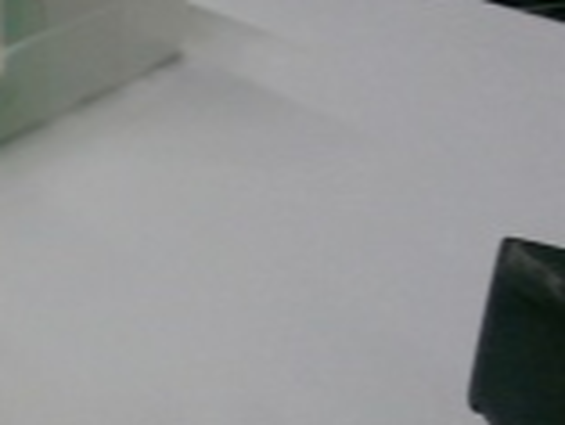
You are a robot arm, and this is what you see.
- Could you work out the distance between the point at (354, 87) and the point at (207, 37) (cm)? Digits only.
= 9.8
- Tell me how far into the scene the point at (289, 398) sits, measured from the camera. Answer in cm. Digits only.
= 26.3
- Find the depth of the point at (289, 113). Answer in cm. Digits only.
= 40.8
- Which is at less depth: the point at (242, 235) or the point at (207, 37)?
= point at (242, 235)
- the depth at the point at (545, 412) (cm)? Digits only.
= 9.2
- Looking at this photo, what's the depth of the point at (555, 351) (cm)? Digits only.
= 9.0
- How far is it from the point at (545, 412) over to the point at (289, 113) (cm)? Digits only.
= 32.5
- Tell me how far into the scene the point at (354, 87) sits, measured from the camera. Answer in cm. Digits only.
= 43.3
